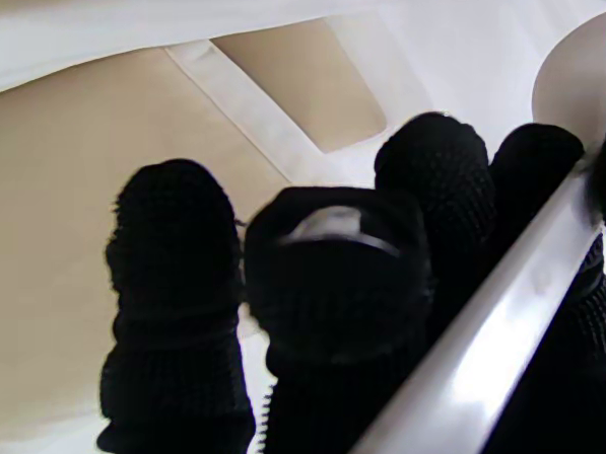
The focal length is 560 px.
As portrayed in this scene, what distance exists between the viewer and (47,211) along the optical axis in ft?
1.202

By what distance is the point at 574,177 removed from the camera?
0.087 meters

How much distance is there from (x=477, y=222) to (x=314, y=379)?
34 millimetres

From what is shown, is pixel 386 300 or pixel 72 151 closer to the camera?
pixel 386 300

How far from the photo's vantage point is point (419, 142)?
0.291 ft

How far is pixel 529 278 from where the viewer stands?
73mm

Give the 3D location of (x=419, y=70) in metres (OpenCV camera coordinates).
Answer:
(0.100, -0.134, 0.459)

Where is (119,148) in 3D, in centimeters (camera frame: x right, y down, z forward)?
(-11.5, -5.2, 38.7)

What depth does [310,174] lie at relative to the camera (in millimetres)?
407

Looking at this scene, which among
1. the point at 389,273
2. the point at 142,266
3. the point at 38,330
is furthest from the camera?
the point at 38,330

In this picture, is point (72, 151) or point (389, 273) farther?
point (72, 151)

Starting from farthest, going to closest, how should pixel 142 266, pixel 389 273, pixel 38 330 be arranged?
pixel 38 330 > pixel 142 266 > pixel 389 273

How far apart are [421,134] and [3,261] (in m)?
0.323

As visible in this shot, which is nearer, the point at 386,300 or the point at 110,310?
the point at 386,300

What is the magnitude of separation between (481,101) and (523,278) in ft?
1.398

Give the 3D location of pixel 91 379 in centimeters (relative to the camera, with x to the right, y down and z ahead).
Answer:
(-11.2, 8.3, 33.9)

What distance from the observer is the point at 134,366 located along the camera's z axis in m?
0.109

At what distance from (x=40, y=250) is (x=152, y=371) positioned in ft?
0.912

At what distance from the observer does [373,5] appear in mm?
472

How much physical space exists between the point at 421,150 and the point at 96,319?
30.0cm

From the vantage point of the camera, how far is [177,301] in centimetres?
10.1

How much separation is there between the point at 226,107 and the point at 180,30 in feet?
0.215

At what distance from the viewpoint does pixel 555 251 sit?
77 mm
